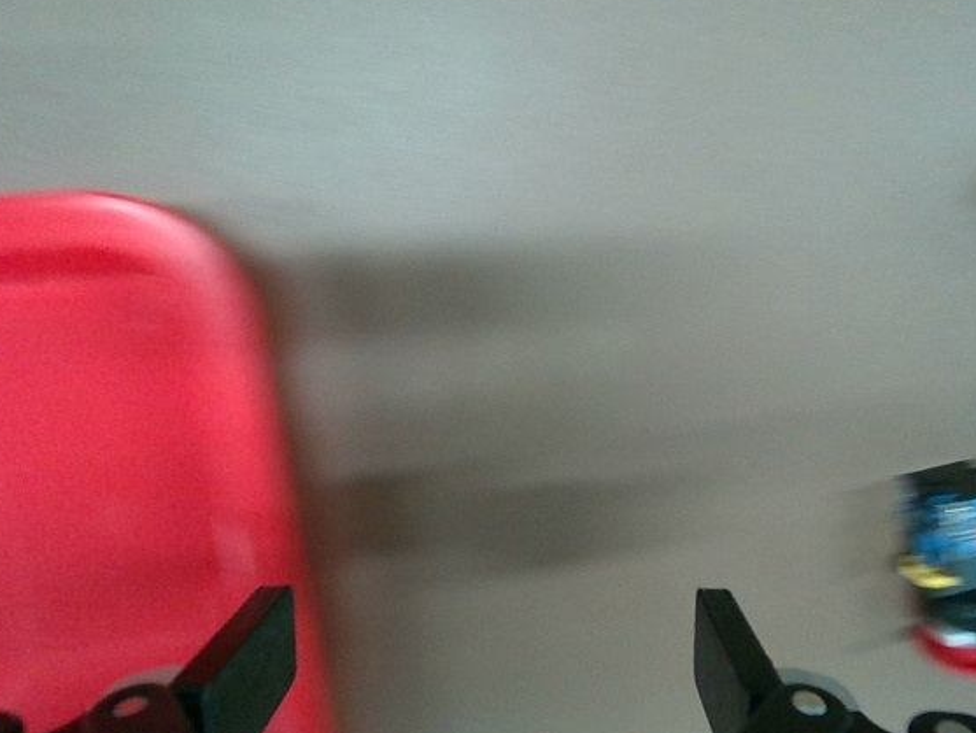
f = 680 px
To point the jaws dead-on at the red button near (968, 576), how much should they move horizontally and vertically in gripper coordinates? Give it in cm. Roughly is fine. Right by 17 centimetres, then down by 3 centimetres
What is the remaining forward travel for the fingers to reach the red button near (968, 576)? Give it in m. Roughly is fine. 0.09 metres
